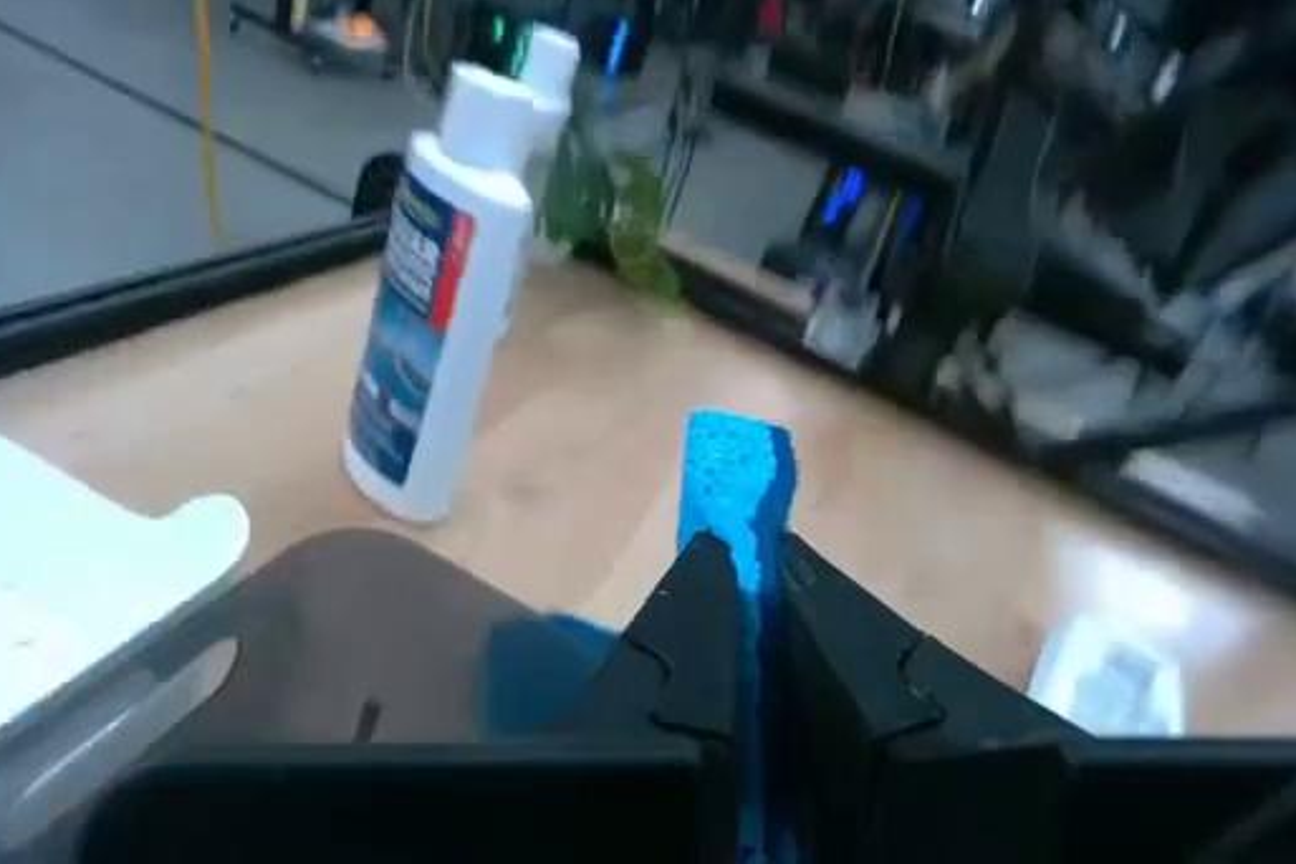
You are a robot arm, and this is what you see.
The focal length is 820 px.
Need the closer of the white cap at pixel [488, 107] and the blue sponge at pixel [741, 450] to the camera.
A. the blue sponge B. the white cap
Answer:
A. the blue sponge
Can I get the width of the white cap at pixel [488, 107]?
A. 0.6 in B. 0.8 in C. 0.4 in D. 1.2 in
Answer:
D. 1.2 in
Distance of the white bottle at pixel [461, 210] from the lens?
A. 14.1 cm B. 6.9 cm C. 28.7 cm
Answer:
C. 28.7 cm
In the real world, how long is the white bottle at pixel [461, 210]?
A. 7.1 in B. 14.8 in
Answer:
A. 7.1 in
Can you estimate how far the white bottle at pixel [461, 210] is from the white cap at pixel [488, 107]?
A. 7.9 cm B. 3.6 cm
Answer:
B. 3.6 cm
